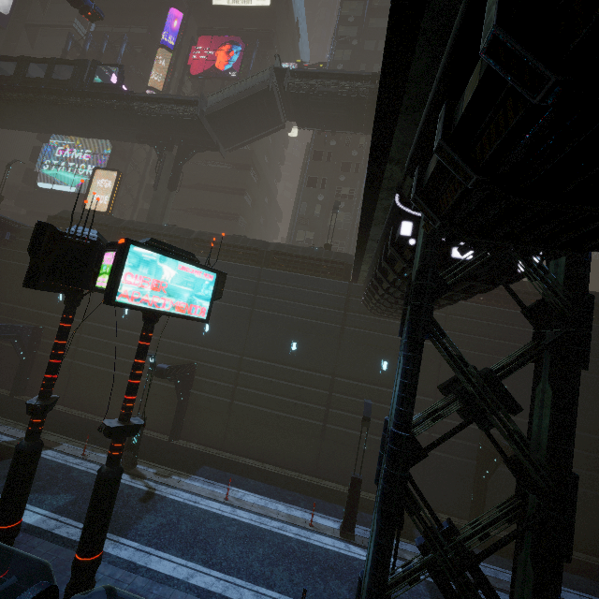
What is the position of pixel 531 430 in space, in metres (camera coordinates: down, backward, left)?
(2.48, -5.70, -4.40)

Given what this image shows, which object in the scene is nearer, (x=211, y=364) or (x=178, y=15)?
(x=211, y=364)

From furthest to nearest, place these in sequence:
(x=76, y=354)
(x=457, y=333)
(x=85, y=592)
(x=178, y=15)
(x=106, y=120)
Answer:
(x=178, y=15) > (x=106, y=120) > (x=76, y=354) > (x=457, y=333) > (x=85, y=592)

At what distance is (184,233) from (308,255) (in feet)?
30.8

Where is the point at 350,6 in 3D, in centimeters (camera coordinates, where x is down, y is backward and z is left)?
(-3288, -3356, -572)

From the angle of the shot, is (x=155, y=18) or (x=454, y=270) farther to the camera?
(x=155, y=18)

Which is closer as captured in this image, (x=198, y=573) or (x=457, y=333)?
(x=198, y=573)

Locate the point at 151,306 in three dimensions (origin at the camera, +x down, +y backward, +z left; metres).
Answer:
(0.17, -7.16, 3.55)

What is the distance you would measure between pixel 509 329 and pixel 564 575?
443 inches

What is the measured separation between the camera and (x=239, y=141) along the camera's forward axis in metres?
27.5

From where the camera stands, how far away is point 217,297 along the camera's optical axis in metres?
8.55

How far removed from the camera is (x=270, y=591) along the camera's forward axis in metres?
9.43

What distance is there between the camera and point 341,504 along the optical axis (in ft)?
50.3

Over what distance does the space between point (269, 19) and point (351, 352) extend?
42.6m

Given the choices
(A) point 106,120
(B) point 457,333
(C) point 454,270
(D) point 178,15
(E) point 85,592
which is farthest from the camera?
(D) point 178,15

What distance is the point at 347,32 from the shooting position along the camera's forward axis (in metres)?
33.2

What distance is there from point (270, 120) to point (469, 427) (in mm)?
27735

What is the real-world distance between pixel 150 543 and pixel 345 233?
2780 cm

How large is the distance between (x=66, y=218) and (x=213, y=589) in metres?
26.0

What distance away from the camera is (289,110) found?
26469 mm

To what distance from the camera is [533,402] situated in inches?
227

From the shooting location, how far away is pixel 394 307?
13.7 m

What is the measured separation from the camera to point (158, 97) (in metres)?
23.5
